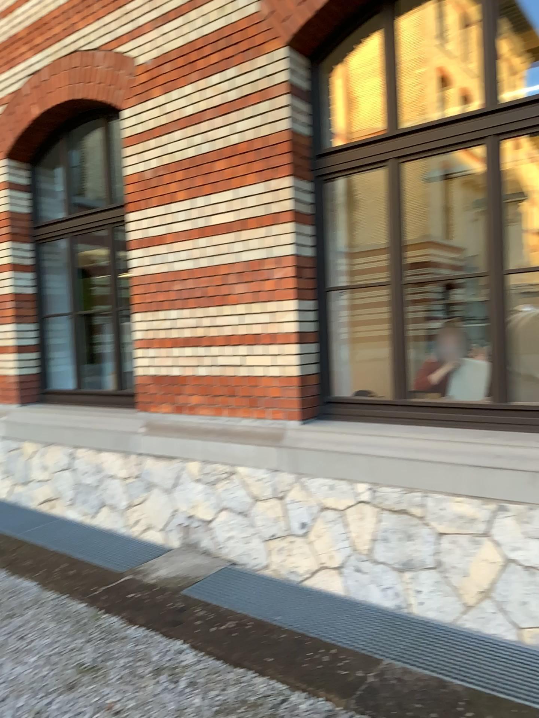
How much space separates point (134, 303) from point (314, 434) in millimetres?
1901

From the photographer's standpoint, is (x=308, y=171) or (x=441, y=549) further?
(x=308, y=171)

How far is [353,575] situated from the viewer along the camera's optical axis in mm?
3453

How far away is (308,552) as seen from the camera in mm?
3650

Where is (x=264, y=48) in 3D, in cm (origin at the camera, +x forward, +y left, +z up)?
(383, 3, 195)

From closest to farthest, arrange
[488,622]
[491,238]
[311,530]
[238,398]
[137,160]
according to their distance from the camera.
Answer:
[488,622], [491,238], [311,530], [238,398], [137,160]

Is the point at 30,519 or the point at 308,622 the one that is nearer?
the point at 308,622

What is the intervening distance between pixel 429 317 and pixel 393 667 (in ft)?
7.20

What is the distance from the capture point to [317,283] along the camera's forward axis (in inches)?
153

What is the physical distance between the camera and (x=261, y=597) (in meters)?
3.42

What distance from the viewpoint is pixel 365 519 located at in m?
3.41

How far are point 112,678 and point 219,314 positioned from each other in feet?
7.52

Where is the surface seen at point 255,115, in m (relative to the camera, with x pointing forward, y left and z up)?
(3.88, 0.08, 1.54)

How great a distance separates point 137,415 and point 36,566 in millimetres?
1282

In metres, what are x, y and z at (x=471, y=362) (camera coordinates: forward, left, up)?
(3.84, -1.31, -0.07)

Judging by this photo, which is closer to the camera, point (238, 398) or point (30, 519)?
point (238, 398)

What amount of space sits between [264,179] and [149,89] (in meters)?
1.39

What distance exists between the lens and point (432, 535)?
318cm

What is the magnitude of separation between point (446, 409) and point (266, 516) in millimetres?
1324

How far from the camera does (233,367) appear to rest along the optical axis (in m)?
4.10

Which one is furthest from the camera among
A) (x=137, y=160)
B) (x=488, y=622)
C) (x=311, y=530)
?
(x=137, y=160)

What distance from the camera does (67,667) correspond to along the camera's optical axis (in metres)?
2.82

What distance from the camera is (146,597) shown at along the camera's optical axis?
348 cm
